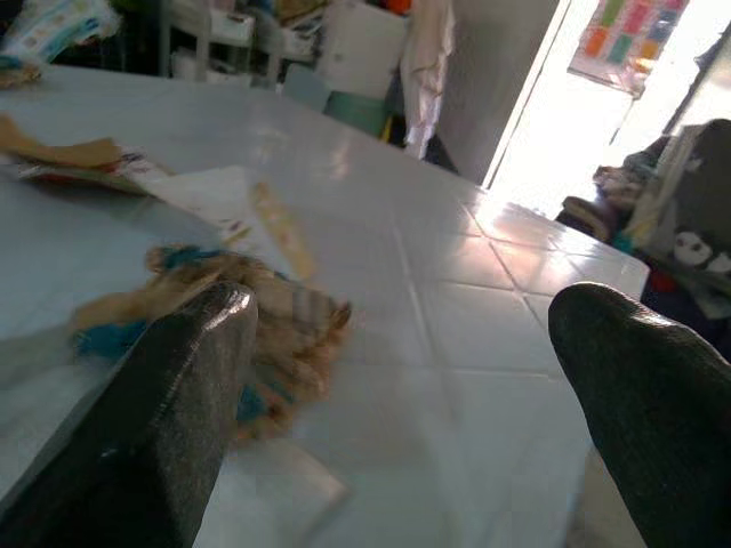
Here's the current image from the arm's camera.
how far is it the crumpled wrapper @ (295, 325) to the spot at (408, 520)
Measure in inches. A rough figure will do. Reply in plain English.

The distance of the crumpled wrapper @ (295, 325) from the spot at (408, 520) is about 4 inches.

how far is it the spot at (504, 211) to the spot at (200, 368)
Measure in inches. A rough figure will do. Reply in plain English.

The distance of the spot at (504, 211) from the spot at (200, 368) is about 23 inches.

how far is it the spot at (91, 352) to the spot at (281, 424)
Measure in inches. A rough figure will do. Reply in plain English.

The distance of the spot at (91, 352) from the spot at (281, 424) is about 3 inches.

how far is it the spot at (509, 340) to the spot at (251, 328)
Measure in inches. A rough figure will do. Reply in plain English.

The distance of the spot at (509, 340) from the spot at (251, 328) is about 10 inches.

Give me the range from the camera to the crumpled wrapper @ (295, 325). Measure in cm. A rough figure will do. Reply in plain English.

The distance from the camera to the crumpled wrapper @ (295, 325) is 22 centimeters.

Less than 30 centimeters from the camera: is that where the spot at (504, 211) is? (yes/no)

no

